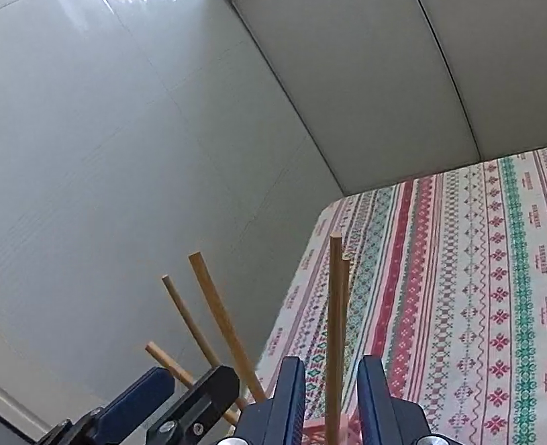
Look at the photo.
more remote of point (482, 52) and point (505, 347) ... point (482, 52)
point (160, 29) z distance from camera (centimetres) ... 72.2
viewer distance to point (352, 299) (centimetres) ... 47.9
